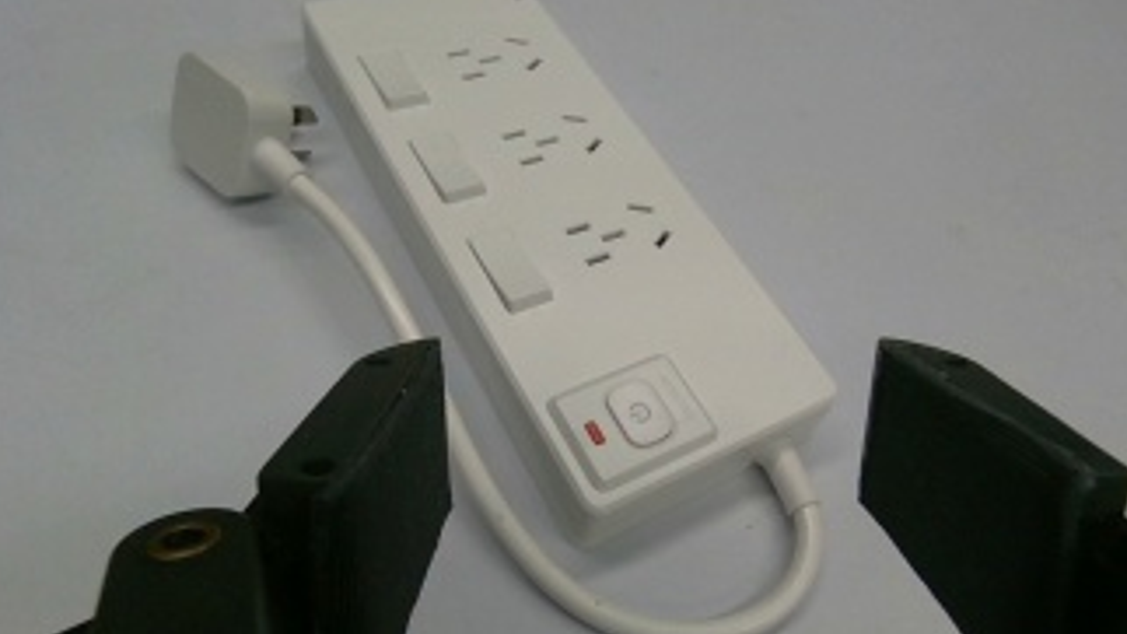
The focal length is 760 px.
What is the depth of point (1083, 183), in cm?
33.0
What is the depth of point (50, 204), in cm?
23.3
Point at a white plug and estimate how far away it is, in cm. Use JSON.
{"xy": [236, 117], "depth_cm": 22.4}
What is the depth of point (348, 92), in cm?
24.9
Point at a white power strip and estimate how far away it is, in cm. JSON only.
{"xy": [652, 376], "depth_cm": 20.7}
